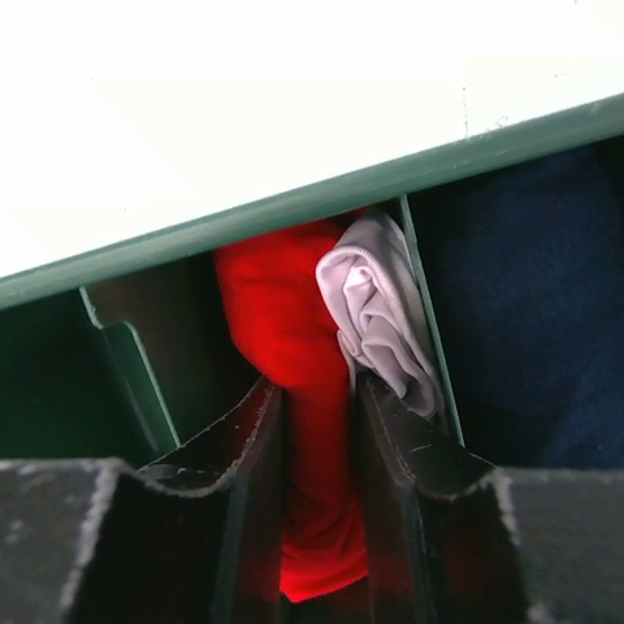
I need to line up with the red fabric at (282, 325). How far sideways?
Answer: I'd say 0.9 centimeters left.
